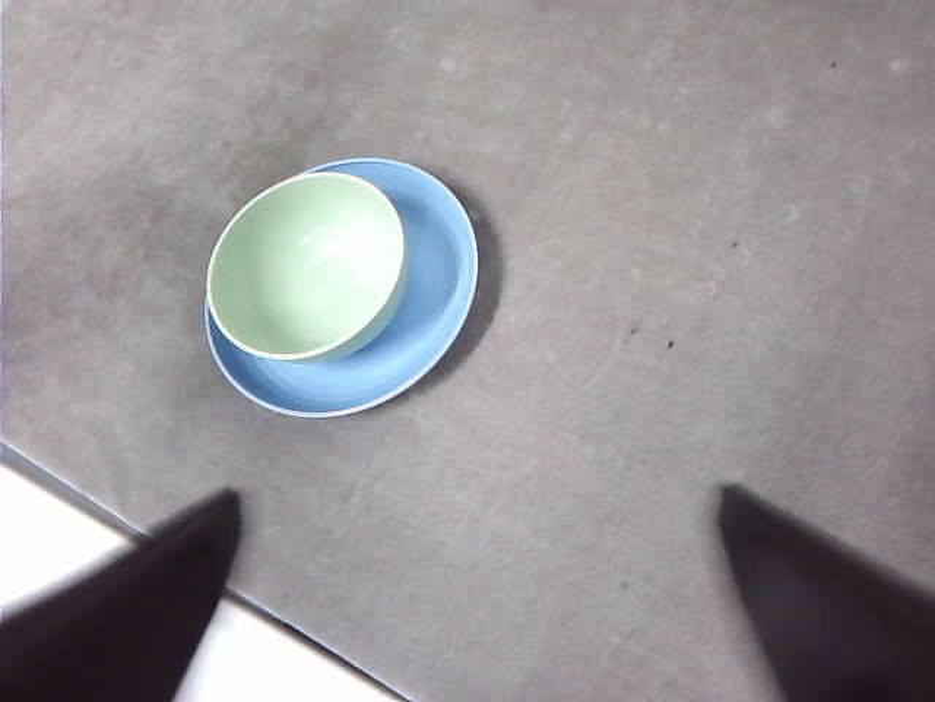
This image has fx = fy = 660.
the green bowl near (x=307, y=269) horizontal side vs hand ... Left
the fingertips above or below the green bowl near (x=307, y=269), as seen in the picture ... Below
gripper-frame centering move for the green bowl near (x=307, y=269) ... Left by 12.6 centimetres; down by 4.9 centimetres
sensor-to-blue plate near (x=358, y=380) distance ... 44.6 centimetres
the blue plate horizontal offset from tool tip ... Left by 8.2 centimetres
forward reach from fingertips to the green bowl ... 36.7 centimetres
